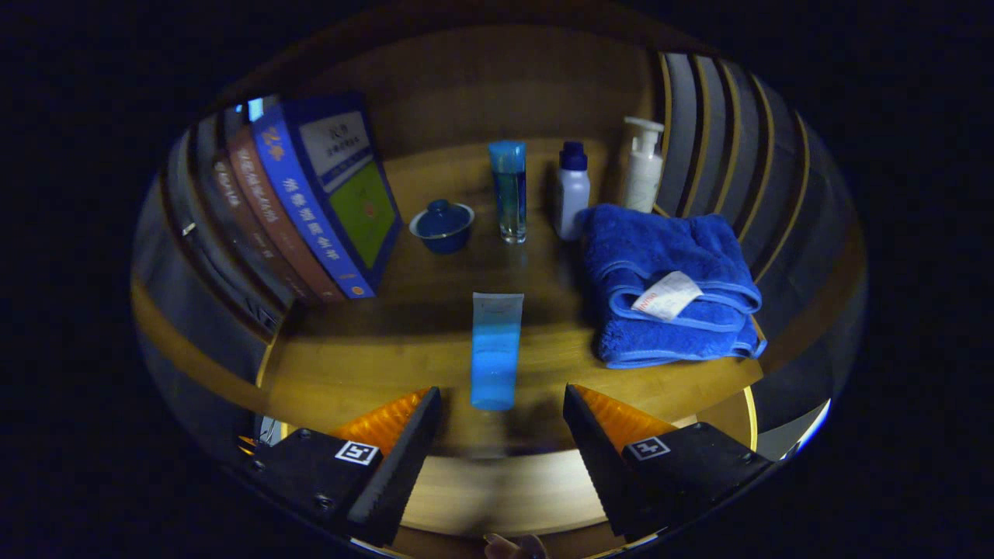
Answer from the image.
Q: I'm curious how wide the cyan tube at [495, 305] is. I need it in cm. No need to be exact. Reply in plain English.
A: A gripper closing on the cyan tube at [495, 305] needs an opening of about 4 centimeters.
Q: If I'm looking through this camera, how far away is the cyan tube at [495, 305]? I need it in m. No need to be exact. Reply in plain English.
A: The distance between the lens and the cyan tube at [495, 305] is 0.24 meters.
